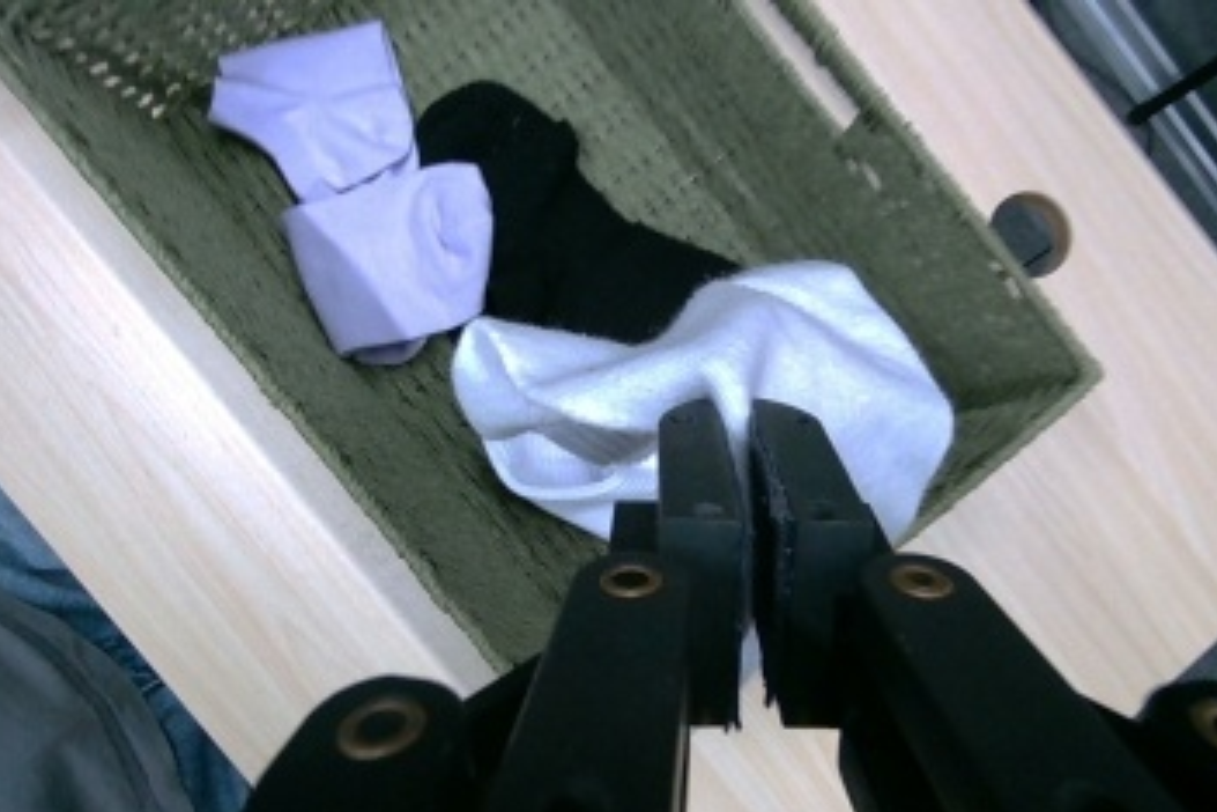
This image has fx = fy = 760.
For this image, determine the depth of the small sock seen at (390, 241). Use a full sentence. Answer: The small sock seen at (390, 241) appears at a camera distance of 38.0 centimeters.
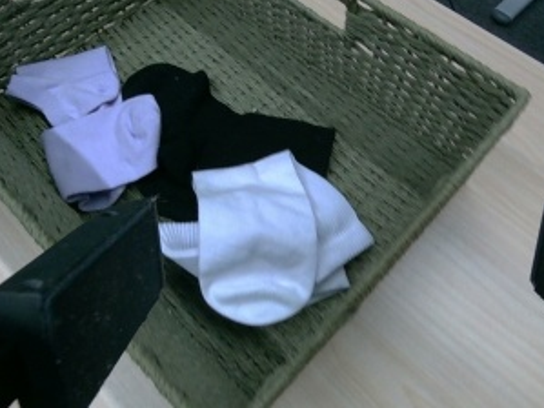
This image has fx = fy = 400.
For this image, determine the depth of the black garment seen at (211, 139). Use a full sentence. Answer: The black garment seen at (211, 139) appears at a camera distance of 34.8 centimeters.
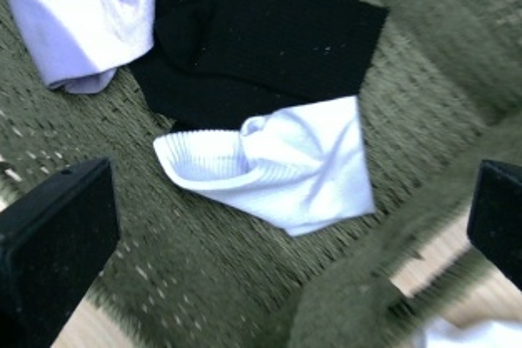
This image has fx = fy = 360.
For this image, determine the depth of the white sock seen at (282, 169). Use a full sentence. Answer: The white sock seen at (282, 169) appears at a camera distance of 20.9 centimeters.
